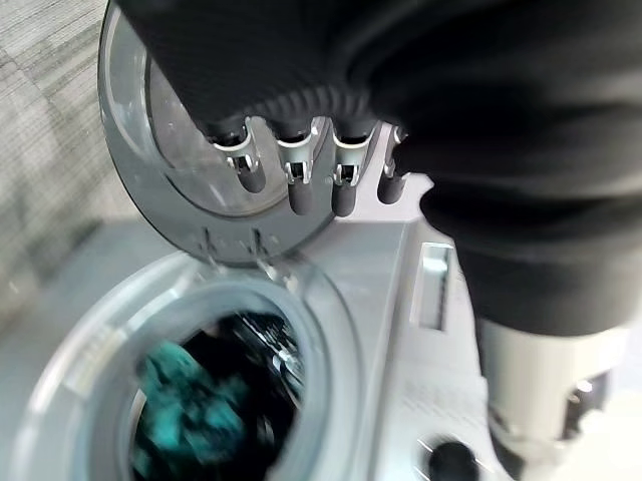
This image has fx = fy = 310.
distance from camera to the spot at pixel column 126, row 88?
37.1 centimetres

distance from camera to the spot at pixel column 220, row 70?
7.2 centimetres

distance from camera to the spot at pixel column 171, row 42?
6.9 centimetres

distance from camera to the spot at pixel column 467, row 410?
27.5 centimetres

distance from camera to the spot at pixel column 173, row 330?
45.7 centimetres

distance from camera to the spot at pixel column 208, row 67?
7.2 centimetres

